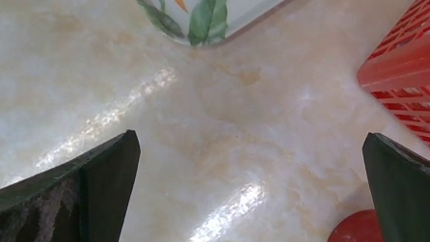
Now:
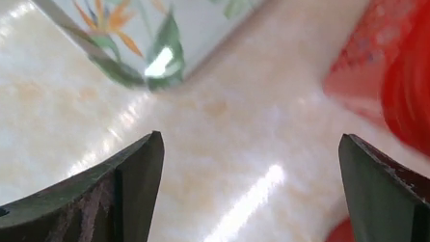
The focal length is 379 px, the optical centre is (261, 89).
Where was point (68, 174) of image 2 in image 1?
[89, 114]
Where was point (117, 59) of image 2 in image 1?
[161, 9]
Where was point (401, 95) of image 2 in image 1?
moved
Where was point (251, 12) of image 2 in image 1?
out of view
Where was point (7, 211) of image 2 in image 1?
on the gripper
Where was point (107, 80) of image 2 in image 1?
[147, 28]
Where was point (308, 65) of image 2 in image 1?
[344, 52]
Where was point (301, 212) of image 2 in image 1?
[313, 198]
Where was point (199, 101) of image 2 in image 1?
[233, 67]
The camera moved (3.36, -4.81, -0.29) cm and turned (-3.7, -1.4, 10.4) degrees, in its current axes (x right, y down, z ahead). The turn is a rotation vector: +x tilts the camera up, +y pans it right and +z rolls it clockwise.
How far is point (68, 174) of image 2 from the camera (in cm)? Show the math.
Same point in image 1: (89, 114)
Lens distortion: small
Without the rotation = (89, 114) rotated by (3.7, 1.4, -10.4) degrees = (106, 119)
Shift in y = 119 - 174 = -55 px
Pixels from centre = 119 - 89 = 30 px
Depth = (focal length × move down - pixels from centre × move ahead) / shift = (379 × (-4.81) - 30 × (-0.29)) / (-55) = (-1822.99 - (-8.7)) / (-55) = -1814.29 / (-55) = 33.0 cm
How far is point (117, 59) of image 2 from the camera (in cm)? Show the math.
Same point in image 1: (161, 9)
Lens distortion: small
Without the rotation = (161, 9) rotated by (3.7, 1.4, -10.4) degrees = (154, 3)
Shift in y = 3 - 59 = -56 px
Pixels from centre = 3 - 89 = -86 px
Depth = (focal length × move down - pixels from centre × move ahead) / shift = (379 × (-4.81) - (-86) × (-0.29)) / (-56) = (-1822.99 - 24.94) / (-56) = -1847.93 / (-56) = 33.0 cm
